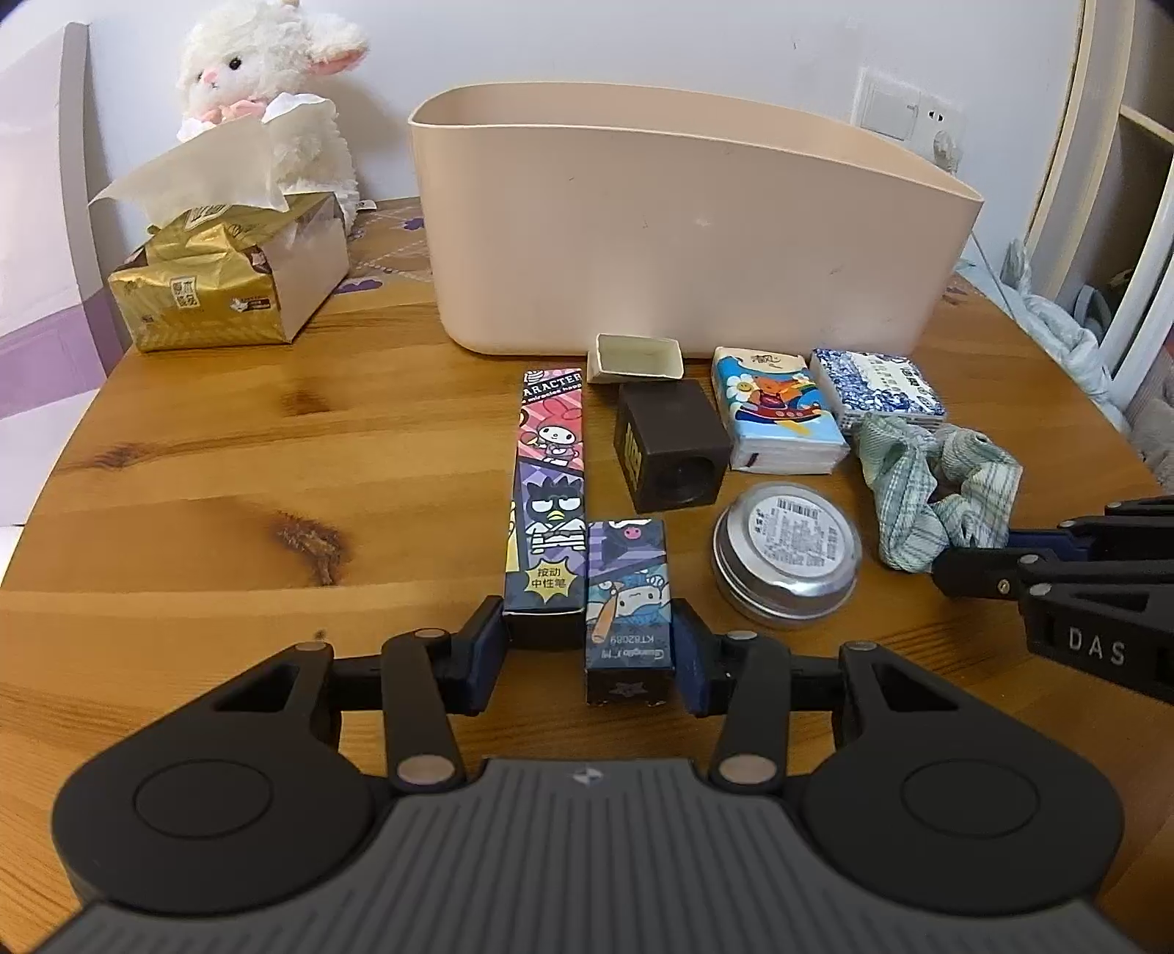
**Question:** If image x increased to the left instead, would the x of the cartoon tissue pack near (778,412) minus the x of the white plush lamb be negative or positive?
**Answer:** negative

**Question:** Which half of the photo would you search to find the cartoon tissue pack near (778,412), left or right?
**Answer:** right

